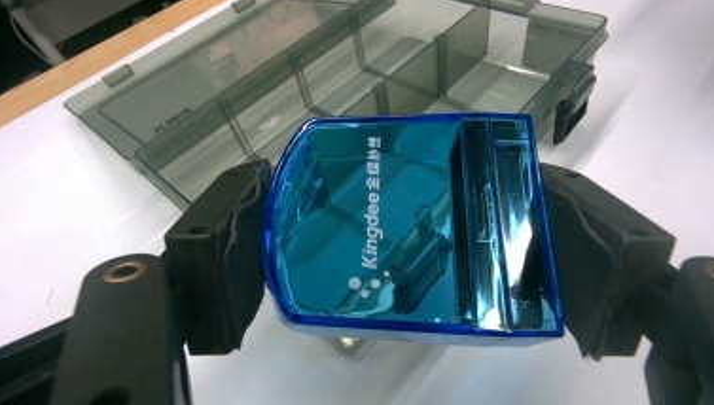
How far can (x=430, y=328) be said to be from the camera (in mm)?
79

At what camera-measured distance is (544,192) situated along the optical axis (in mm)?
90

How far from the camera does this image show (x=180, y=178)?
218mm

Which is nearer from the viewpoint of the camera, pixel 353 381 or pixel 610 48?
pixel 353 381

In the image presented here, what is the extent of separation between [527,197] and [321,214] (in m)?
0.045

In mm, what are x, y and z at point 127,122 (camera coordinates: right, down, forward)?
(-146, -51, 265)

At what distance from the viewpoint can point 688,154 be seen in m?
0.189

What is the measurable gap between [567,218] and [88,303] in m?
0.088

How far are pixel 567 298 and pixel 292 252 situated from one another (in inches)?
2.30

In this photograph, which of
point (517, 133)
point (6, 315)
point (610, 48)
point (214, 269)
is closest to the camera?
point (214, 269)

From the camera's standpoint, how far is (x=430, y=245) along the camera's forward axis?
87 millimetres

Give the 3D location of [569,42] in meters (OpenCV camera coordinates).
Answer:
(0.111, -0.084, 0.212)

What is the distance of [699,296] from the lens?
0.199ft

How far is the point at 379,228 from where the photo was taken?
0.089m

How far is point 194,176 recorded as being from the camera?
0.736 ft

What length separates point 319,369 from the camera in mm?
154

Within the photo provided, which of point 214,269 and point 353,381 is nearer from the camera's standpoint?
point 214,269

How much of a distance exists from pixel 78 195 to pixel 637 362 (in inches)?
11.15

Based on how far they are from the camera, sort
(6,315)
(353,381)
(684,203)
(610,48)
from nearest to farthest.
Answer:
(353,381) < (684,203) < (6,315) < (610,48)

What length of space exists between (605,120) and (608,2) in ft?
0.420

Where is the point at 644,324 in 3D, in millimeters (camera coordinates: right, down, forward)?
(52, 22, 71)

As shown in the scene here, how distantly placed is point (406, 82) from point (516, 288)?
0.149 meters

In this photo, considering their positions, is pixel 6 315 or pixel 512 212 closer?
pixel 512 212
